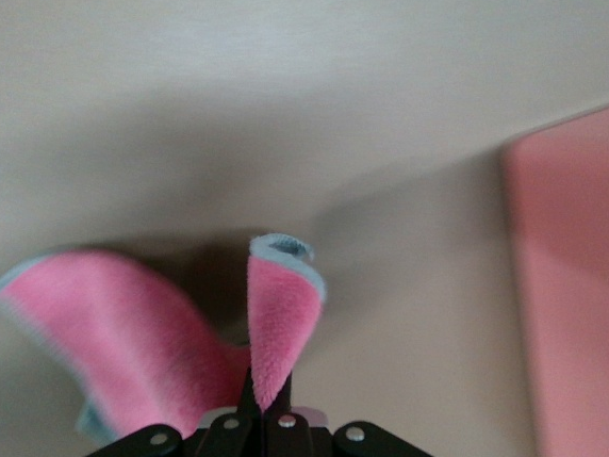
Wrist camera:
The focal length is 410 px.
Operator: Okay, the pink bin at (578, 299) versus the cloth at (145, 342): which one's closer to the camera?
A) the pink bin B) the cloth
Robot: B
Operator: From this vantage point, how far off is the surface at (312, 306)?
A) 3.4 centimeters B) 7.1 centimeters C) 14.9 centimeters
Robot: C
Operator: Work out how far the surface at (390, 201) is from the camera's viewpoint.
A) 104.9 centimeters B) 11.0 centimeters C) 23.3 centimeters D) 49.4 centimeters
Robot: C
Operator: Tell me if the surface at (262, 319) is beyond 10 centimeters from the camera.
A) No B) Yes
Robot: B
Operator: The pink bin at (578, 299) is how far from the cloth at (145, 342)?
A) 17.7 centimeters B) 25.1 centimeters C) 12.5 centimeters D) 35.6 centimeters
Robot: B
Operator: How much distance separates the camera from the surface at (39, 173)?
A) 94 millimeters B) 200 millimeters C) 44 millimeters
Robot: B
